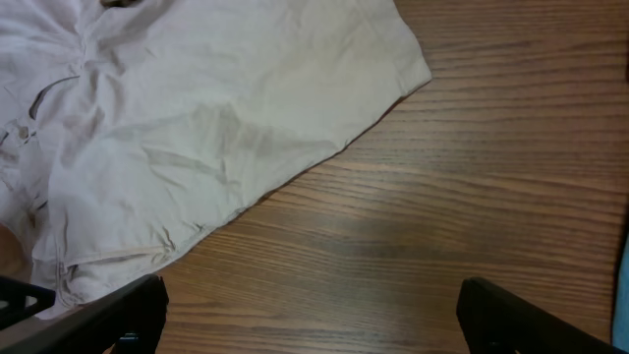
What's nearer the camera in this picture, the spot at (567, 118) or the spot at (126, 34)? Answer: spot at (567, 118)
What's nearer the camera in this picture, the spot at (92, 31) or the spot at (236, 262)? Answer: spot at (236, 262)
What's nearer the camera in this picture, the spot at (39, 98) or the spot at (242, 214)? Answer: spot at (242, 214)
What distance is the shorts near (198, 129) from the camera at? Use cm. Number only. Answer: 36.0
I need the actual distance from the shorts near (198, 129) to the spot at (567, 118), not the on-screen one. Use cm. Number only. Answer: 35.9
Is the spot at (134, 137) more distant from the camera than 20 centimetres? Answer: yes
